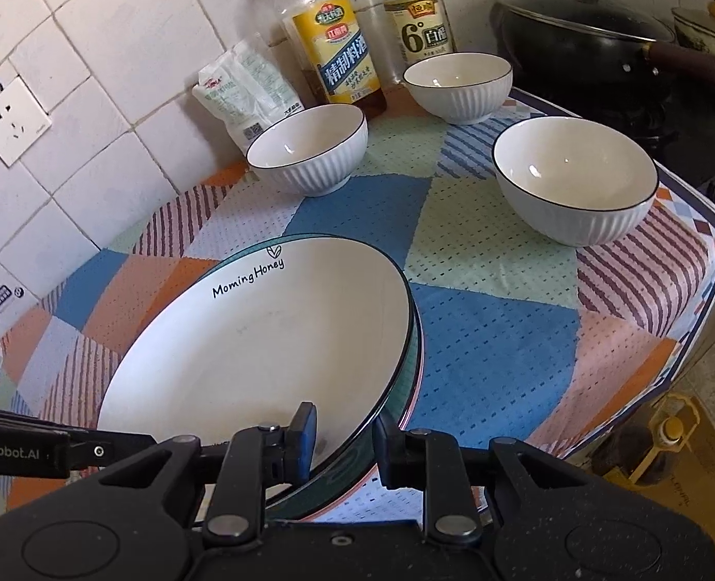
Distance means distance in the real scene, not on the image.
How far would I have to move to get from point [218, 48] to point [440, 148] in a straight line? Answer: ~30 cm
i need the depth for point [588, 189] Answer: ~24 cm
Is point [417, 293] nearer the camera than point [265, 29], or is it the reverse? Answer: point [417, 293]
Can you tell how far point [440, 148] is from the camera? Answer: ~36 cm
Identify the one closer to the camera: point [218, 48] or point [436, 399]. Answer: point [436, 399]
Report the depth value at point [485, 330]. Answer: ~22 cm
